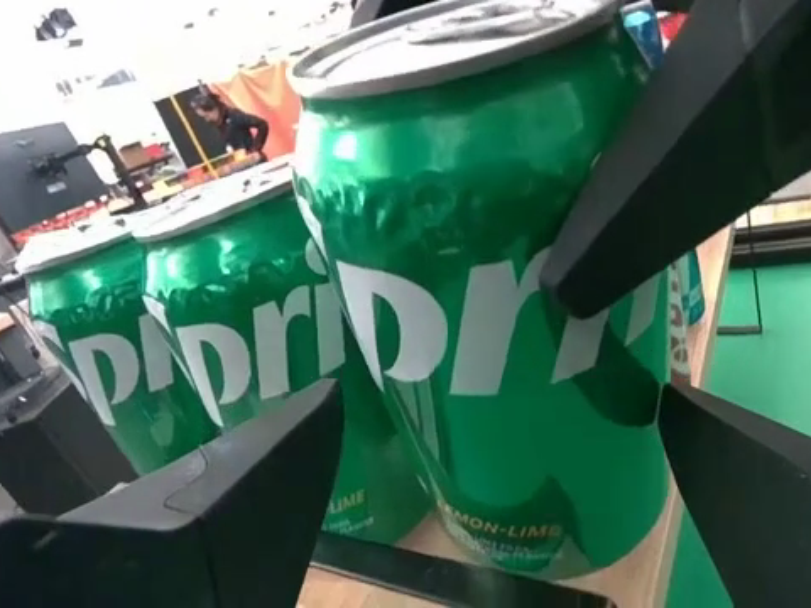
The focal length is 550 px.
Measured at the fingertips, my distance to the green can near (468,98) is 6.2 cm.
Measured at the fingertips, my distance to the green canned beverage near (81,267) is 14.3 cm.
